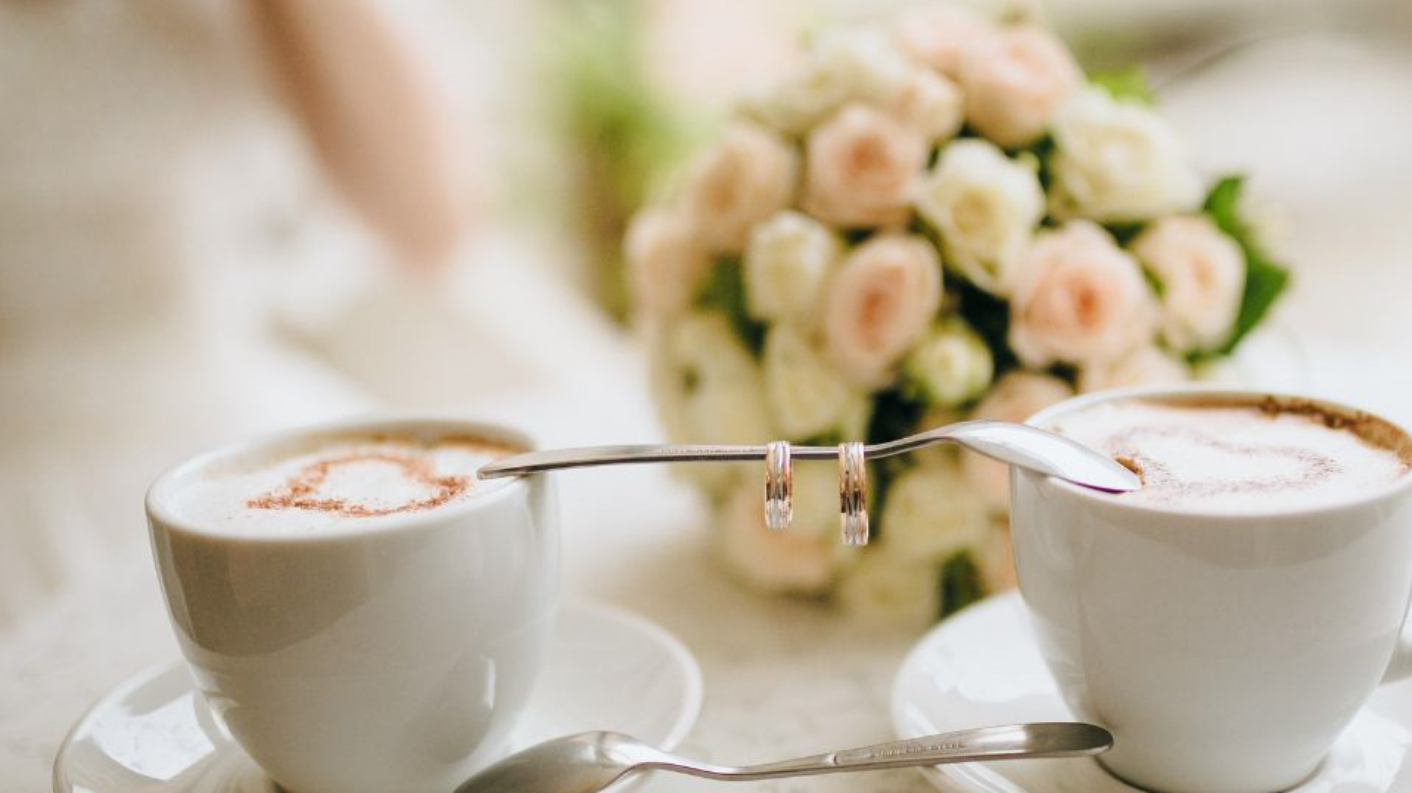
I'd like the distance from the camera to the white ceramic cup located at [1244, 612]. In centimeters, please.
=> Its depth is about 34.9 centimeters.
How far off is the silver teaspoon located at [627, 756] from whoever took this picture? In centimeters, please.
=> Roughly 37.7 centimeters.
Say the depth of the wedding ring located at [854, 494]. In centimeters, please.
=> It's about 37.1 centimeters away.
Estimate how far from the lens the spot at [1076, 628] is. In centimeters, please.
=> It's about 37.0 centimeters away.
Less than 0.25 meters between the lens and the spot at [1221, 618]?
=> nope
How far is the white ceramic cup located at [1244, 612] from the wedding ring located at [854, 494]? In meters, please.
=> 0.081 meters or so.
